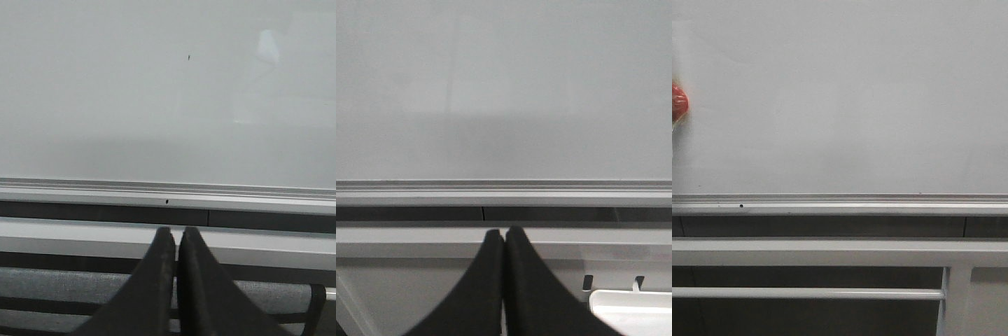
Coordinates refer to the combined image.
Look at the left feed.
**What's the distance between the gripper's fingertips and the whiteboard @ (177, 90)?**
About 11.4 cm.

